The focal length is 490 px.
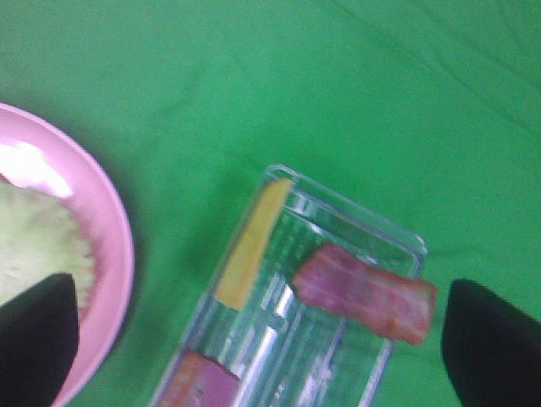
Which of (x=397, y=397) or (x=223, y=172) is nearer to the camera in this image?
(x=223, y=172)

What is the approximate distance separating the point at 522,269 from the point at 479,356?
0.381 meters

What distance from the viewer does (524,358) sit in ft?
0.302

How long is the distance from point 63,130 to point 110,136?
30 mm

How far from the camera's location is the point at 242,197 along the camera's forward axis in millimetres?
367

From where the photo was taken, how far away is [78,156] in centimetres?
30.5

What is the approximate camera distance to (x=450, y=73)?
43.6 cm

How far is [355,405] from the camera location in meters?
0.384

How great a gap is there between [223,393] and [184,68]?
0.758 ft

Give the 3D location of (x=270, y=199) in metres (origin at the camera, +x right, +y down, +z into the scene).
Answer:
(0.000, -0.002, 0.307)

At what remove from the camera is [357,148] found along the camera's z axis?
0.401 metres

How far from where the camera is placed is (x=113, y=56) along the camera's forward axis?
13.53 inches

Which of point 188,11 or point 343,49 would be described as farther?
point 343,49

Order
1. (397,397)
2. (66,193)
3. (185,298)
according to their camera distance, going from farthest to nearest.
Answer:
(397,397) → (185,298) → (66,193)

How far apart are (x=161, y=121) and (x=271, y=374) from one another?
0.199 meters

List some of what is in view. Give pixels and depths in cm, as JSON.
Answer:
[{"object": "bacon tray", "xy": [345, 222], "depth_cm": 36.8}]

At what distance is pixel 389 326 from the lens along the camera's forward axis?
0.344m

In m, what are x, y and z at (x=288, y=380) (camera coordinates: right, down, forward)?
(0.013, 0.129, 0.368)
